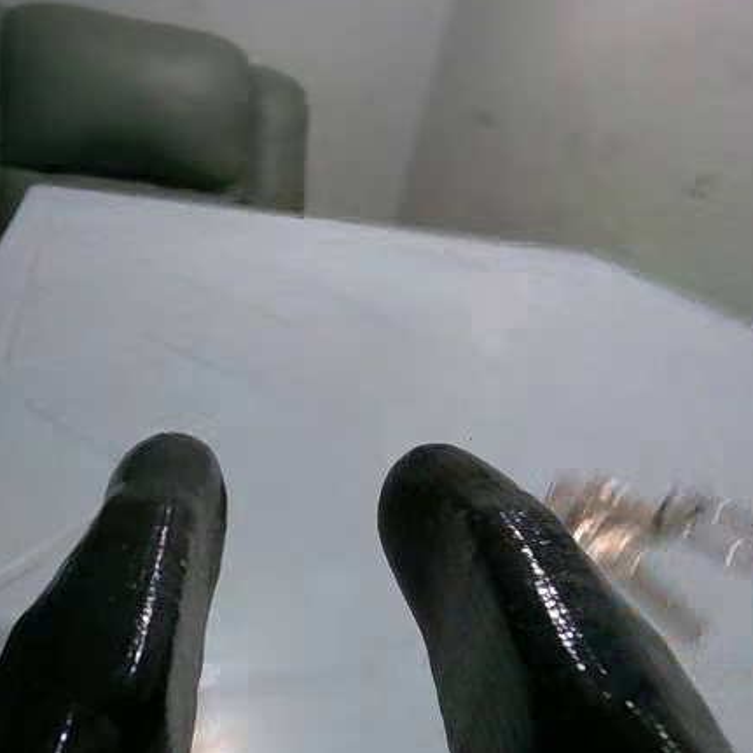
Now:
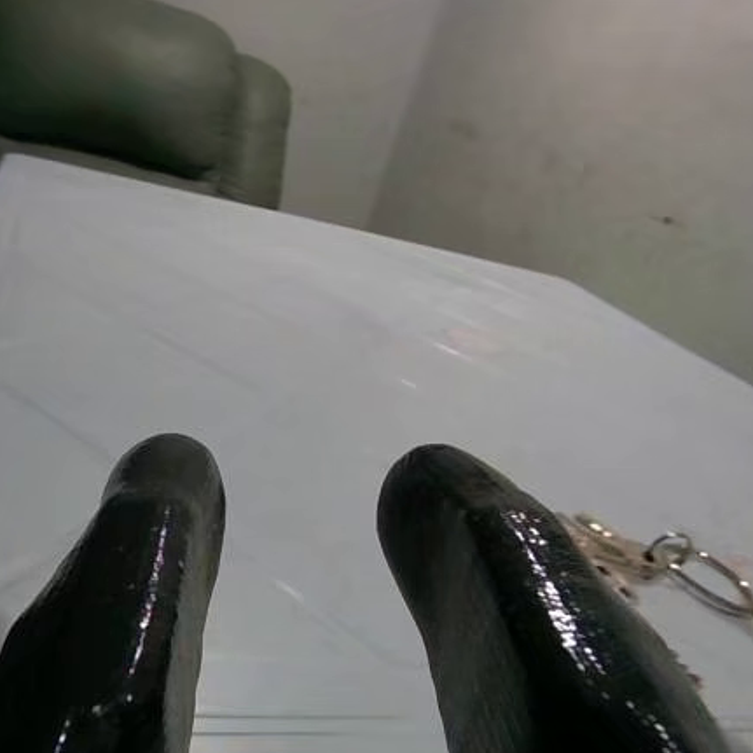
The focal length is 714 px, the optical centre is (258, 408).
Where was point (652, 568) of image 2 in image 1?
[663, 531]
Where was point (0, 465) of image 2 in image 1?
[22, 473]
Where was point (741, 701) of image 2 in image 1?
[748, 653]
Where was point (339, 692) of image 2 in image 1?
[336, 659]
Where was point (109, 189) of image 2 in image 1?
[129, 211]
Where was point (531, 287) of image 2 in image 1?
[556, 268]
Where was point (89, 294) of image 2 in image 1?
[108, 312]
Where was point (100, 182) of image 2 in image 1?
[120, 205]
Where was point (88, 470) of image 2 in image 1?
[103, 473]
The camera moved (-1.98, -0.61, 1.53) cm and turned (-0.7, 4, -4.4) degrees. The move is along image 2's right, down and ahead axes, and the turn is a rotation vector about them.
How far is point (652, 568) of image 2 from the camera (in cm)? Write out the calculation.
Match in image 1: (663, 531)
Lens distortion: small
Corrected for the turn = (663, 531) rotated by (0.7, -4, 4.4) degrees = (589, 546)
Disparity in x = 589 - 652 = -63 px
Pixels from centre = 589 - 258 = 331 px
Depth = (focal length * move right - pixels from centre * move ahead) / disparity = (714 * (-1.98) - 331 * 1.53) / (-63) = (-1413.72 - 506.43) / (-63) = -1920.15 / (-63) = 30.5 cm
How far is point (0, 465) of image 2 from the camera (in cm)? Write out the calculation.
Match in image 1: (22, 473)
Lens distortion: small
Corrected for the turn = (22, 473) rotated by (0.7, -4, 4.4) degrees = (-39, 445)
Disparity in x = -39 - 0 = -39 px
Pixels from centre = -39 - 258 = -297 px
Depth = (focal length * move right - pixels from centre * move ahead) / disparity = (714 * (-1.98) - (-297) * 1.53) / (-39) = (-1413.72 - (-454.41)) / (-39) = -959.31 / (-39) = 24.6 cm
